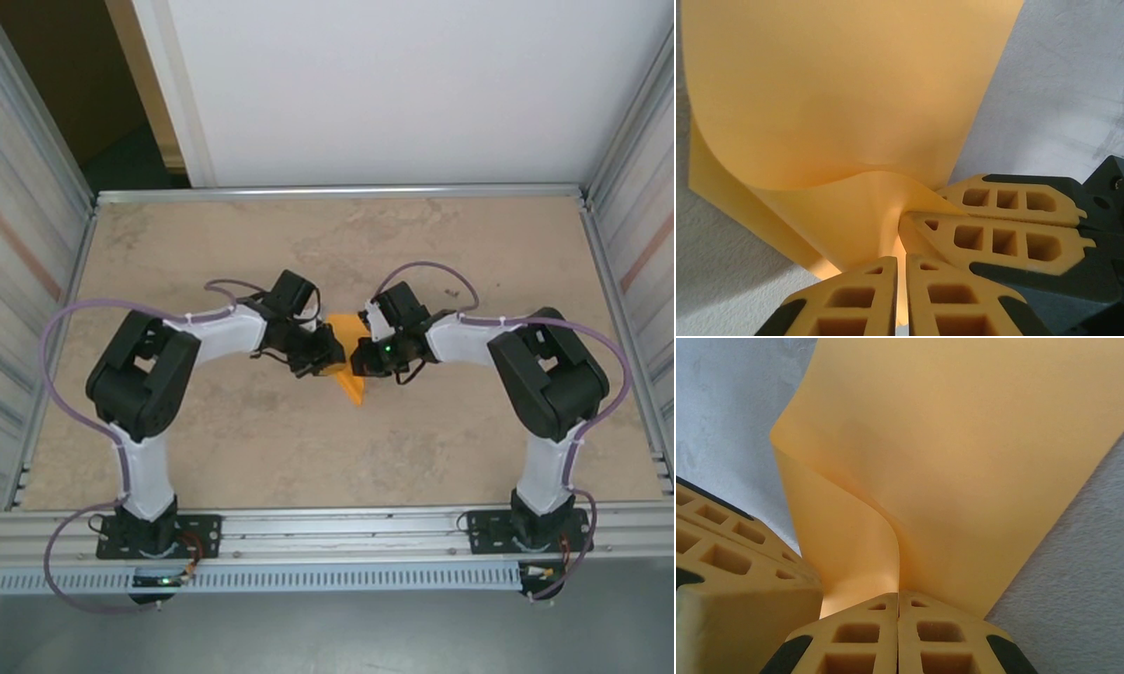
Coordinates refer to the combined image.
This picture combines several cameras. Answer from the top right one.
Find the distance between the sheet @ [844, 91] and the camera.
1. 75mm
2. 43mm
1
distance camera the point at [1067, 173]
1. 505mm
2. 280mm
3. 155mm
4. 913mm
2
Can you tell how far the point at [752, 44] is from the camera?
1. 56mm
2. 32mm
1
